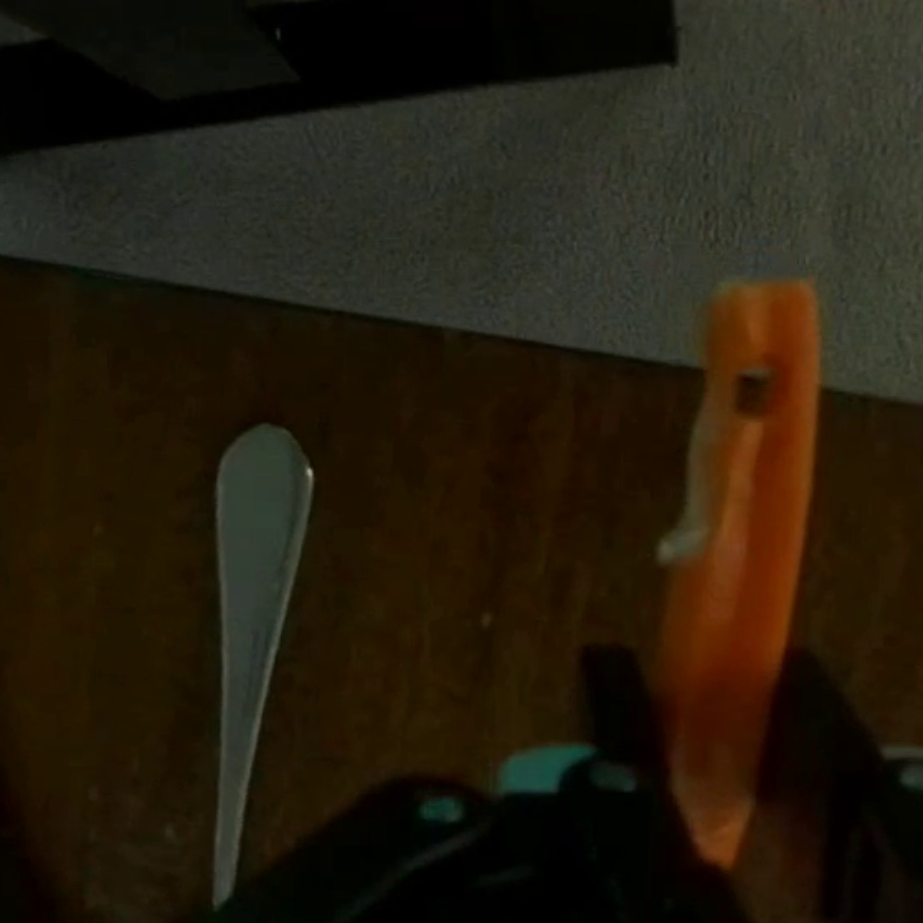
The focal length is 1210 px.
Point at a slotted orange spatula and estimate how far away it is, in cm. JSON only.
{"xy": [752, 560], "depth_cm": 15.4}
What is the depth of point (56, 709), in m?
0.316
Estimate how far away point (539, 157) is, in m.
1.008
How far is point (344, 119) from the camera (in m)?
0.999
